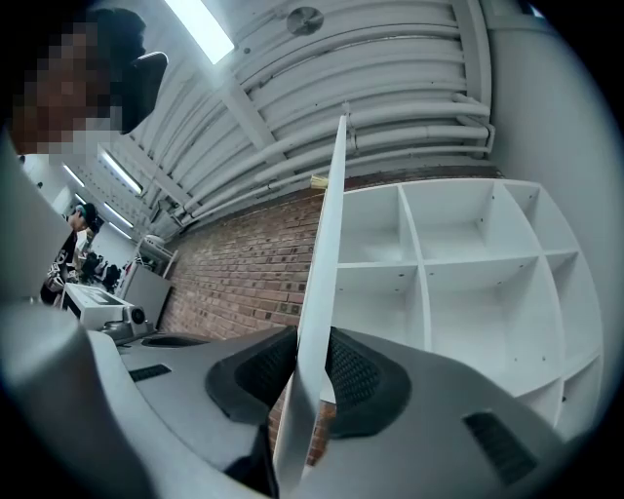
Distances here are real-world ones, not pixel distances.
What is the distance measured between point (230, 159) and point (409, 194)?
1904mm

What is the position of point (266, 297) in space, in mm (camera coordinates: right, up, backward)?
(-273, -273, -825)

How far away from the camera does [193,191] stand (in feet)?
6.429

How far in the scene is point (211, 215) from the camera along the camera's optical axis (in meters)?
2.136

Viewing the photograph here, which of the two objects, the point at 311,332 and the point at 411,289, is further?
the point at 411,289

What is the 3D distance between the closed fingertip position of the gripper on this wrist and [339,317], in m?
0.492

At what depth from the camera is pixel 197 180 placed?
1.763 m

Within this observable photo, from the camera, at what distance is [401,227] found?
1.713 feet

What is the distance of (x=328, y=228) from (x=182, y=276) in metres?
2.172

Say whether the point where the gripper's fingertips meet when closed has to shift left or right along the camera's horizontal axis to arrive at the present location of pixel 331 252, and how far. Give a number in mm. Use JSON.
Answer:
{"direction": "right", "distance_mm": 21}

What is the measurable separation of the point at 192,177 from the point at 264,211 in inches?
61.84

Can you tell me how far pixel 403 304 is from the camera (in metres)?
0.470

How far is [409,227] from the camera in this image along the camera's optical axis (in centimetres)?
38.1

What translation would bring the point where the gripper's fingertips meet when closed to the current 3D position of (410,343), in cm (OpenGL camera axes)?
(28.8, -21.1, -22.8)

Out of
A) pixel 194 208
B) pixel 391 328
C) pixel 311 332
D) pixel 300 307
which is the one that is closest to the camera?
pixel 311 332

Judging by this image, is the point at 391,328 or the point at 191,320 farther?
the point at 191,320

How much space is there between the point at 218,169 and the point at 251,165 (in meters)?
0.898

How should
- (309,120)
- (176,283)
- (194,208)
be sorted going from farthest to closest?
(194,208) > (176,283) > (309,120)

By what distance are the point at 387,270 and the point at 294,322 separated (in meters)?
0.524

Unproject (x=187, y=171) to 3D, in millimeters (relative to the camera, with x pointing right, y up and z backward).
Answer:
(-1846, 1190, -1616)

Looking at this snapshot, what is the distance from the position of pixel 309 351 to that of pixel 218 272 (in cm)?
136.2

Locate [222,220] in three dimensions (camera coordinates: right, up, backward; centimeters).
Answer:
(-120.1, 41.1, -175.9)

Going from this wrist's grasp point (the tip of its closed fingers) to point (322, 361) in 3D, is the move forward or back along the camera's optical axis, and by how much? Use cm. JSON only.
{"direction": "back", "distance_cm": 1.9}

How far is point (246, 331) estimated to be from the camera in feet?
2.468

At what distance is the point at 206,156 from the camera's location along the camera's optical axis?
1427 millimetres

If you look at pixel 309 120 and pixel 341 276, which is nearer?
pixel 341 276

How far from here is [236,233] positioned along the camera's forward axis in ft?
4.566
